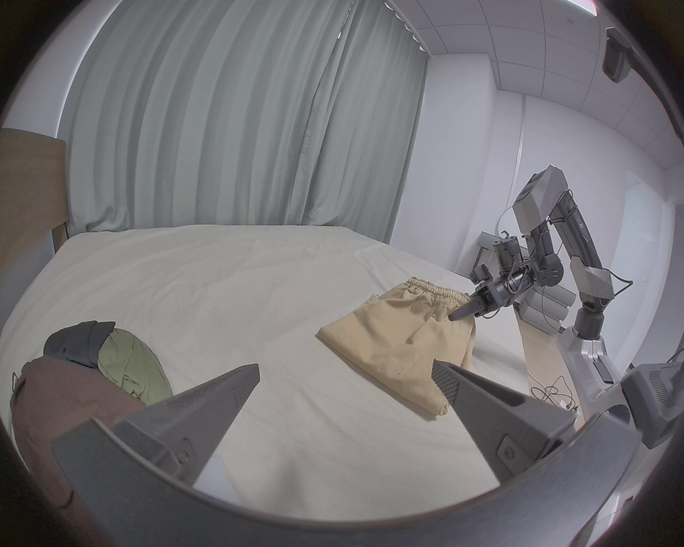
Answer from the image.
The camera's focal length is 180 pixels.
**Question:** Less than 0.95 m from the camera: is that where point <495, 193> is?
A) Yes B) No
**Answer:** B

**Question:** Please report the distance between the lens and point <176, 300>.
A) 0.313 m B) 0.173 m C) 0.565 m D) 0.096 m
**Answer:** A

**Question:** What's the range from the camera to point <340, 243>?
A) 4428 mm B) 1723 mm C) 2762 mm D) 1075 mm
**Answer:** D

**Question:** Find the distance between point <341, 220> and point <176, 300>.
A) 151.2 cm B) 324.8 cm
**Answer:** A

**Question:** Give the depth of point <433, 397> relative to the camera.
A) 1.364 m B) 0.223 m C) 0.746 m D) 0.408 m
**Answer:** B

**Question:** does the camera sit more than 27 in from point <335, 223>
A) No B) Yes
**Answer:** B

